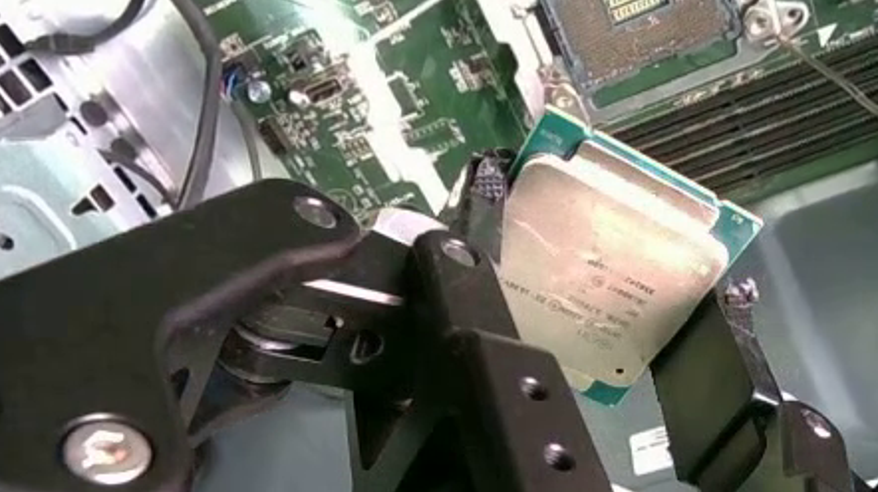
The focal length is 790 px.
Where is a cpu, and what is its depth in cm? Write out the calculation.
Location: (604, 296)
Edge pixels: (507, 175), (686, 319)
Size in the image = √((686 - 507)² + (319 - 175)²) = 230 px
Real size ≈ 4.5 cm
Depth = focal length · real size / size in the image = 790 · 4.5 / 230 = 15.5 cm
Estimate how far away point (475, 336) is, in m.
0.094
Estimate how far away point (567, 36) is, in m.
0.264
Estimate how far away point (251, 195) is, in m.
0.103
